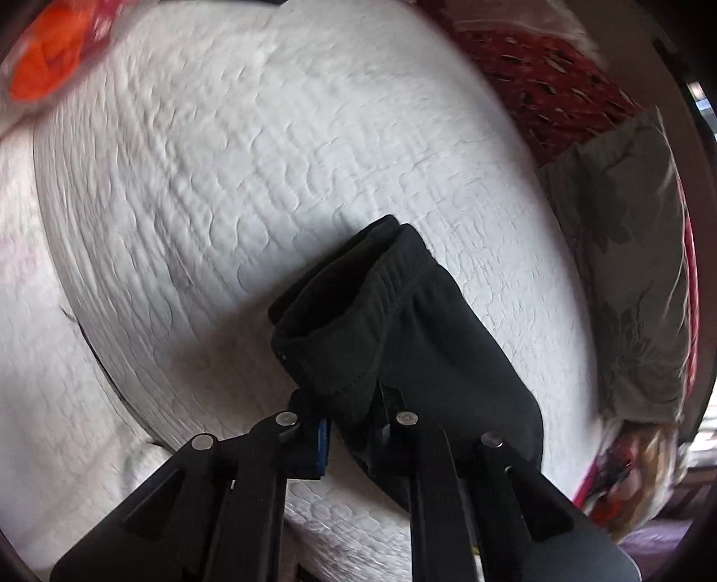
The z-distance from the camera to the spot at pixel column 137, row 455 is 138 mm.
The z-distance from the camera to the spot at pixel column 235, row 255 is 143 mm.
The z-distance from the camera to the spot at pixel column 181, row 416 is 143 mm.
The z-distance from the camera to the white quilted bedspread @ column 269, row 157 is 146 mm.
